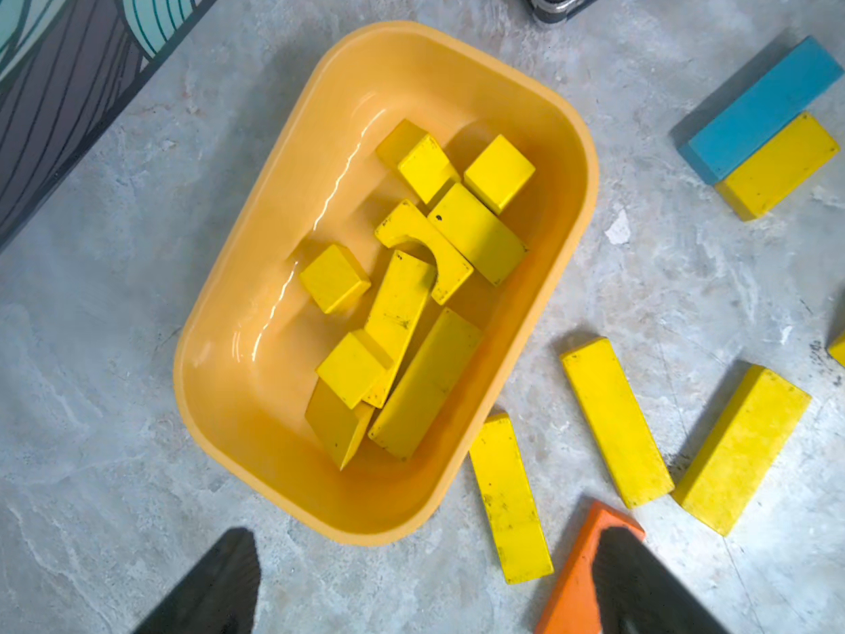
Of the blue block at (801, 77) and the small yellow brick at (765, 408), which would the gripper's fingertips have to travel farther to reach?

the blue block

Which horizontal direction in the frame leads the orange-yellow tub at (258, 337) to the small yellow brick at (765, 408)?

right

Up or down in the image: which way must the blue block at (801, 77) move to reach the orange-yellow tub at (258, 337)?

down

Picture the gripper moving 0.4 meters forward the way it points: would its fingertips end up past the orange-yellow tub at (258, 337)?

yes

